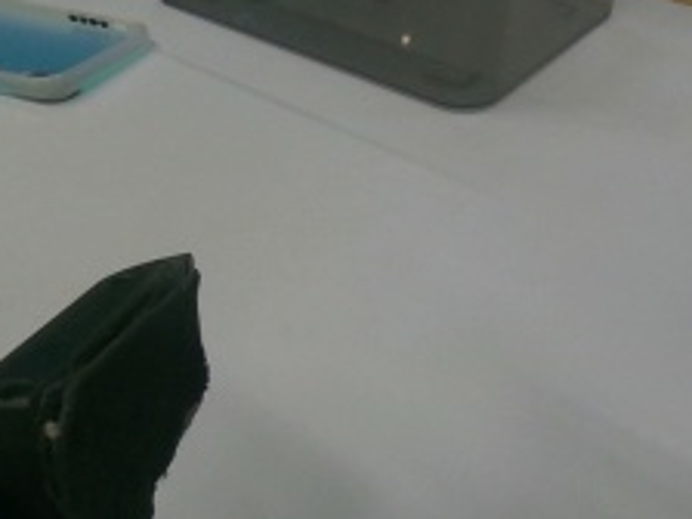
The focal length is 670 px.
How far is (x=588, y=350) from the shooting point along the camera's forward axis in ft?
0.635

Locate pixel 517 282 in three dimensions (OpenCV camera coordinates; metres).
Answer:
(0.057, 0.008, 0.216)

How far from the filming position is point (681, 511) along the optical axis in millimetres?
155

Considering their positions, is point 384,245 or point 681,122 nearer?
point 384,245

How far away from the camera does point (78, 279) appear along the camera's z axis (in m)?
0.225

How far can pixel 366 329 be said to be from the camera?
20.4 cm

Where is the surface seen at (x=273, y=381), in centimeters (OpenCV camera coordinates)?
(-2.0, 3.4, 19.1)

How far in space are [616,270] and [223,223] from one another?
13.7 centimetres

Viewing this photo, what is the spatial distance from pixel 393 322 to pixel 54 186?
5.69 inches

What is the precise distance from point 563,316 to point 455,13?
13.5 cm

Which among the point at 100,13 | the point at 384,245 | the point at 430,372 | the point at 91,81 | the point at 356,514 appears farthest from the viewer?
the point at 100,13

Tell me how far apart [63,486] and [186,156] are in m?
0.222

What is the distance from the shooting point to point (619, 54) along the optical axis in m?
0.336

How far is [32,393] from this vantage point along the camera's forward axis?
65 millimetres

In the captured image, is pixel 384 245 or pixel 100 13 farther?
pixel 100 13

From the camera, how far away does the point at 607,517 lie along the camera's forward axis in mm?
156

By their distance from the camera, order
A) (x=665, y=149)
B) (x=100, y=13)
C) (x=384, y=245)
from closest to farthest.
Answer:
(x=384, y=245) < (x=665, y=149) < (x=100, y=13)

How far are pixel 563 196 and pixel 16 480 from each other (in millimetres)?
221

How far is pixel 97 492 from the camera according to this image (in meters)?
0.072

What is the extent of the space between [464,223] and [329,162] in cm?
6.4

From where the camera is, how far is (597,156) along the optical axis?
0.882 ft

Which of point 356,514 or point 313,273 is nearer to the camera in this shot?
point 356,514

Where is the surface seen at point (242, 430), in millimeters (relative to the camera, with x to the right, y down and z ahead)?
(-27, 45, 180)
